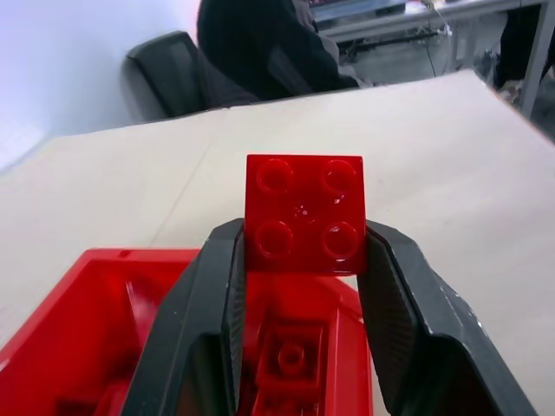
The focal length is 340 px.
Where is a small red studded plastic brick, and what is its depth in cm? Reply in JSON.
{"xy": [304, 215], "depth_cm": 9.2}
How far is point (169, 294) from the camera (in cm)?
6.5
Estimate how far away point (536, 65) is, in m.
1.276
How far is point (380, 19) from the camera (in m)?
1.112
